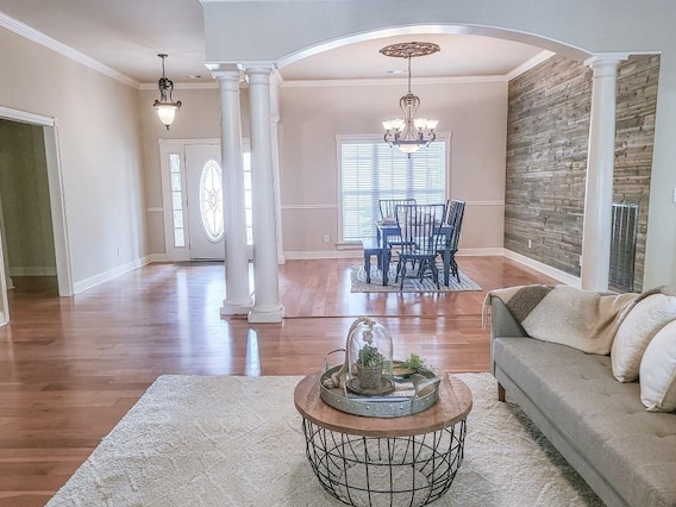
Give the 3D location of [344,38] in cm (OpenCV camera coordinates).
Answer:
(5, -181, 438)

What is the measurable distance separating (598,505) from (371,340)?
3.59 ft

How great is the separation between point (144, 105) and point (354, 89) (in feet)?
11.2

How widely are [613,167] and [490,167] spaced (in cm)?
395

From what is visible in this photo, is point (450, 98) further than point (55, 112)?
Yes

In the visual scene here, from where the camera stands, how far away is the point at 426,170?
8.57m

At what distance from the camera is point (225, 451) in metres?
2.48

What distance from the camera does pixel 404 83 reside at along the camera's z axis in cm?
838

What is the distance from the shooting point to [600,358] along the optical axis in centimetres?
246

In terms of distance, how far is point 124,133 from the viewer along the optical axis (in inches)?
306

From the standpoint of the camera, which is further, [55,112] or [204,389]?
[55,112]

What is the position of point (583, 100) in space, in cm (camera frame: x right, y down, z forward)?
(270, -168, 574)

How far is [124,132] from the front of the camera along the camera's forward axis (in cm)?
778

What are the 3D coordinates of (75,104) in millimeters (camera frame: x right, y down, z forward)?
(-3243, -1844, 6370)

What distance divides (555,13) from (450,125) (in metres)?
4.21

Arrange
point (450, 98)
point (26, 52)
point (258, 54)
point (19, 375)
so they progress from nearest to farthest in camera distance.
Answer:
point (19, 375) → point (258, 54) → point (26, 52) → point (450, 98)

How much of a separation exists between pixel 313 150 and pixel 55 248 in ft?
13.6

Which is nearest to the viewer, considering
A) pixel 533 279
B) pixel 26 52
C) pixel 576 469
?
pixel 576 469

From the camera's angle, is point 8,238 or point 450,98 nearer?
point 8,238

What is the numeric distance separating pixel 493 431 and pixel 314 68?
6.10 meters

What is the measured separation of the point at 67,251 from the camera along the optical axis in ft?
20.1

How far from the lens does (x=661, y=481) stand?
4.91 feet

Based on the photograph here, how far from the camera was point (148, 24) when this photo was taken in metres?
5.22
